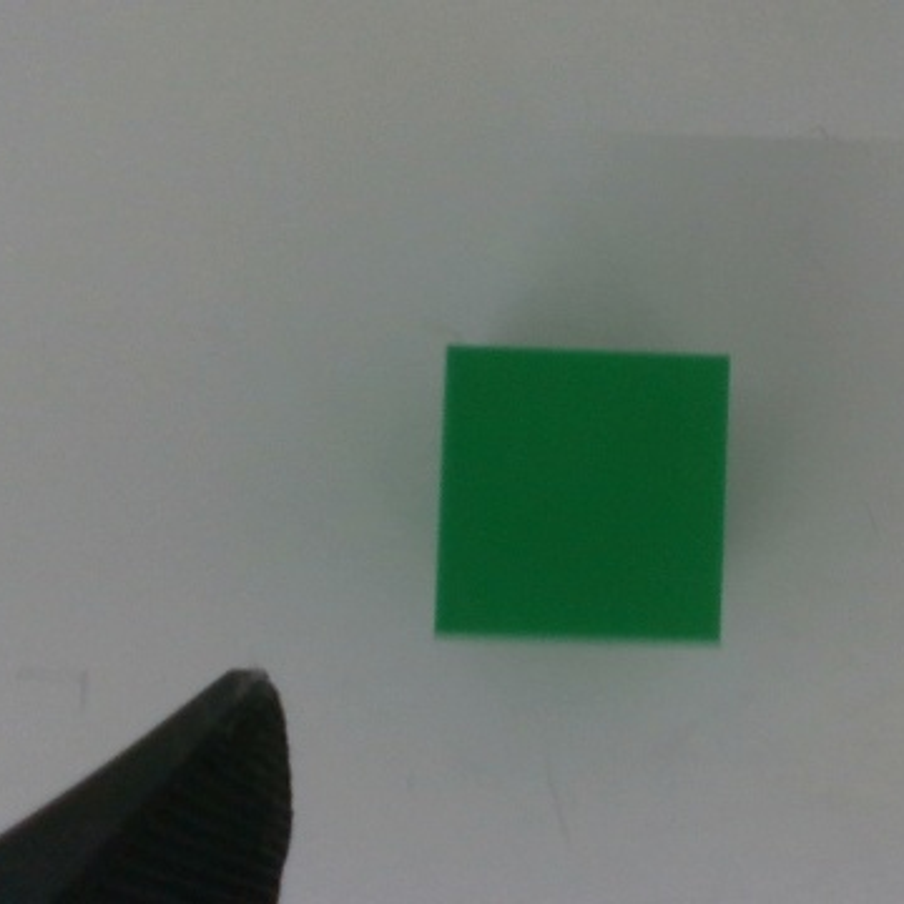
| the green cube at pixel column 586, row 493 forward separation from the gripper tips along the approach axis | 7.8 cm |
